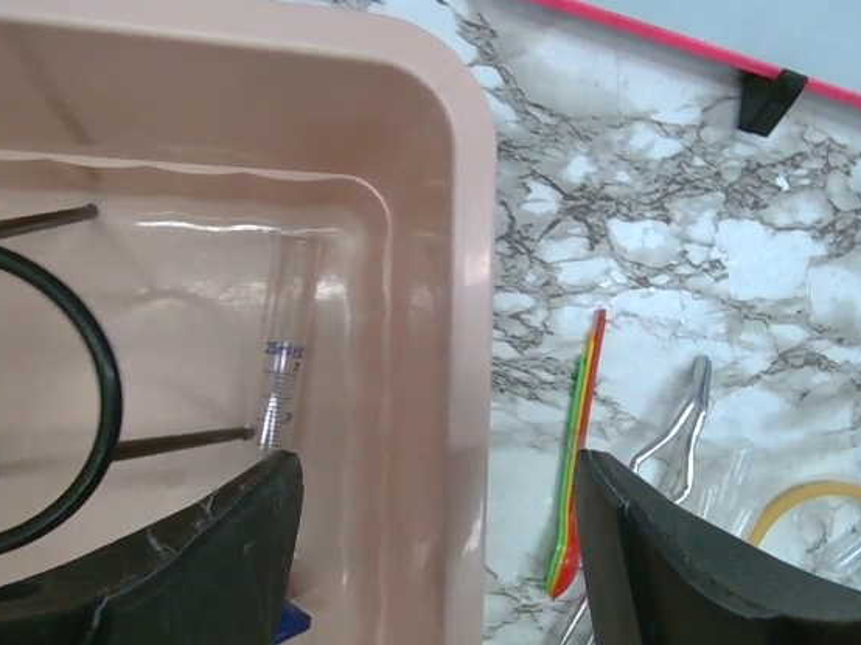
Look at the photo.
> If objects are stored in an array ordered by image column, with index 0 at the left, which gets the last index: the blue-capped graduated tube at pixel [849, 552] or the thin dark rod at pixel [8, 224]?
the blue-capped graduated tube
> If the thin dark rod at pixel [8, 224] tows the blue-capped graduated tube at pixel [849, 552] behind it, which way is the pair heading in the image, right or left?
left
